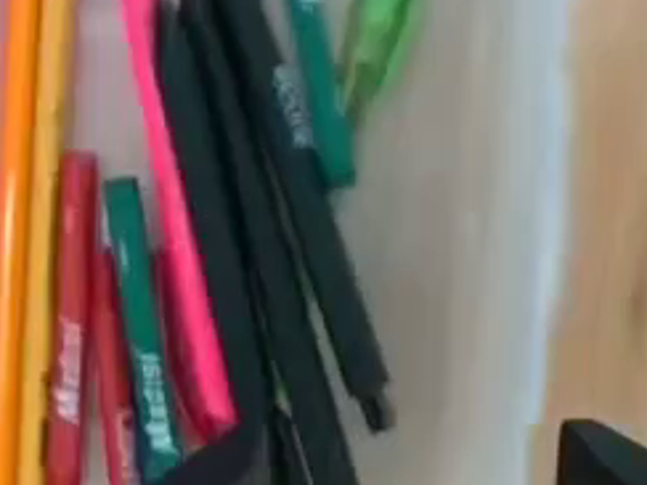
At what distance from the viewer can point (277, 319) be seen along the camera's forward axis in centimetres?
19.0

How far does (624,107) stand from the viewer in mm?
211

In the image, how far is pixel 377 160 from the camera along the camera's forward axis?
0.208 m

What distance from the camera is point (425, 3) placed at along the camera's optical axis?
0.682 feet

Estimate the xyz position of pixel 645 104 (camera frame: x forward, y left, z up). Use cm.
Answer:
(21.2, -7.9, 3.3)

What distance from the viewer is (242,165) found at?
19.2 centimetres

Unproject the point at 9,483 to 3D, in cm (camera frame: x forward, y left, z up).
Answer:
(19.4, 7.2, -5.5)

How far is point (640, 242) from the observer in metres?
0.211

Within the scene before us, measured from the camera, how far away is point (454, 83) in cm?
20.8

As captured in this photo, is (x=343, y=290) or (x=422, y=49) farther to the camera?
(x=422, y=49)

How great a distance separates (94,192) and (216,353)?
0.153ft

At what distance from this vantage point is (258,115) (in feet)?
0.630

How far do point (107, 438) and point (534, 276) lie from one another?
0.357 feet

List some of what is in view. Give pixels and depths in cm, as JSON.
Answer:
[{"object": "box", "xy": [507, 229], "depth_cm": 20.9}]

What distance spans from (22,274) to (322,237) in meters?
0.069
